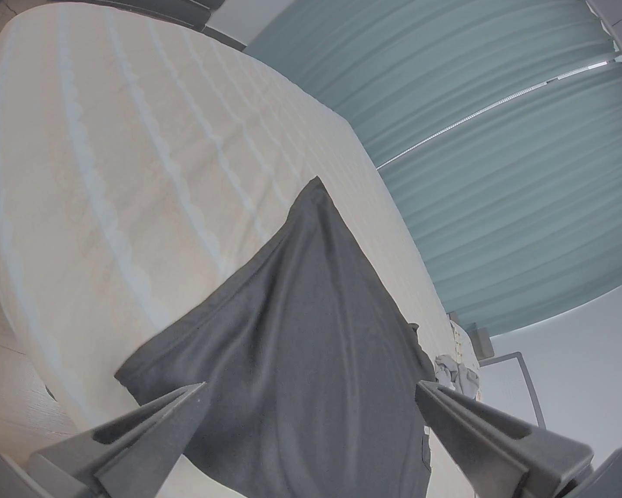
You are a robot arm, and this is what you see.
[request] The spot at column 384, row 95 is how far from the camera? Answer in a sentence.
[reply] The spot at column 384, row 95 lies at roughly 57.5 inches from the camera.
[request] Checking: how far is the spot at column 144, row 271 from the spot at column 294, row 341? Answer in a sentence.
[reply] The direct distance between the spot at column 144, row 271 and the spot at column 294, row 341 works out to 5.9 inches.
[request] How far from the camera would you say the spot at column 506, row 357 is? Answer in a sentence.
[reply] From where the picture was taken, the spot at column 506, row 357 is about 51.3 inches away.
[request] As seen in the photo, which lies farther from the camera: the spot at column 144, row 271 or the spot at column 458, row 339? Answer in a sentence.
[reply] Given the spot at column 144, row 271 and the spot at column 458, row 339, the farther one from the lens is the spot at column 458, row 339.
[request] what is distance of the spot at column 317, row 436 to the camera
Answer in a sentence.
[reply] The camera is separated from the spot at column 317, row 436 by 6.9 inches.
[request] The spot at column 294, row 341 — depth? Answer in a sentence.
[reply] The scene depth at the spot at column 294, row 341 is 8.4 inches.
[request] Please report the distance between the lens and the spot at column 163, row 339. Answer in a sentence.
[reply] From where the picture was taken, the spot at column 163, row 339 is about 4.9 inches away.
